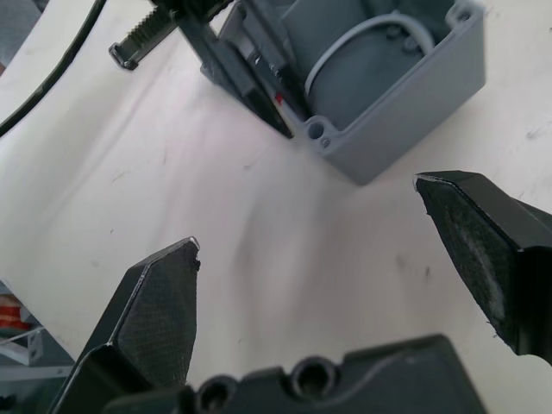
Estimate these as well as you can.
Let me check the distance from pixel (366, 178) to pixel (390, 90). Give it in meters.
0.048m

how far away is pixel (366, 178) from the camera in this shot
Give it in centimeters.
15.2cm

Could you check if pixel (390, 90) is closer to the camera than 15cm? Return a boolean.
True

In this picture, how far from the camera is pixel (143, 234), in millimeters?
192mm

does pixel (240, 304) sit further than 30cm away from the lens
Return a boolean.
False

